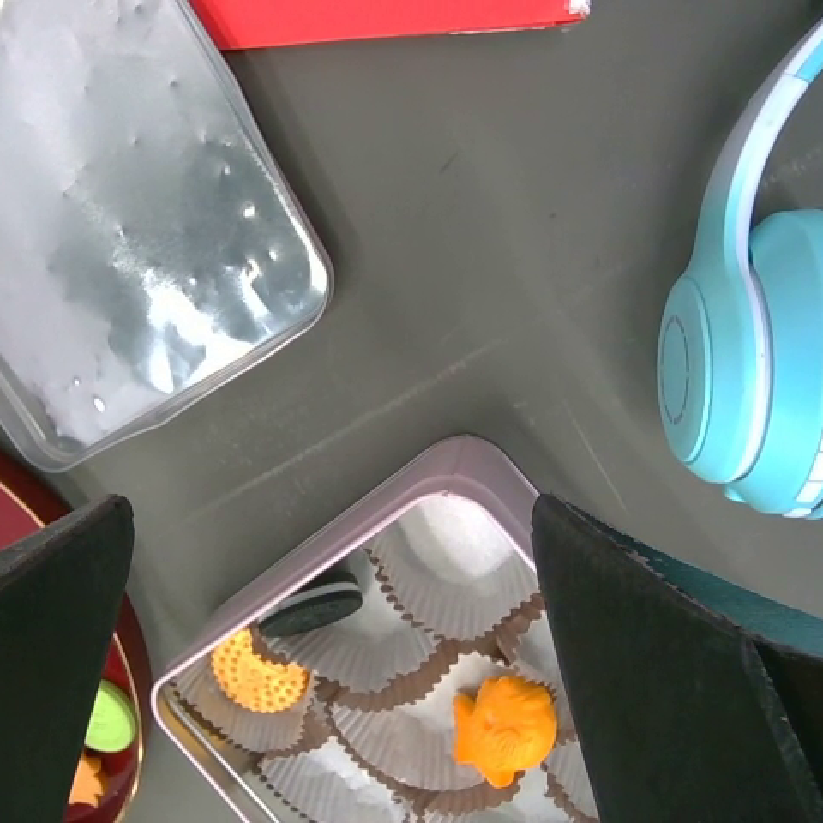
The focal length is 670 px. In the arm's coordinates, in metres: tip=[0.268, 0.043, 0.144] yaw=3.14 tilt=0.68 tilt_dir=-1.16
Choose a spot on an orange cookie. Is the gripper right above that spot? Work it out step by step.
Orange cookie: at (263, 686)
Going straight down, the gripper lands at: (435, 387)
Gap right in the image ≈ -0.073 m
Gap up in the image ≈ -0.148 m
Image right, in the arm's axes = (cos(yaw), sin(yaw)) = (cos(3.14), sin(3.14)) = (-1.000, 0.002)
Image up, in the arm's axes = (-sin(yaw), cos(yaw)) = (-0.002, -1.000)
Move = gap right × image right + gap up × image up = -0.073 × (-1.000, 0.002) + (-0.148) × (-0.002, -1.000) = (0.073, 0.148) m
New position = tip + move = (0.268, 0.043) + (0.073, 0.148) = (0.341, 0.191) m
Length of the move = √(0.073² + 0.148²) = 0.165 m
Lined up (within 0.02 m)? 0.165 ≥ 0.02, so no
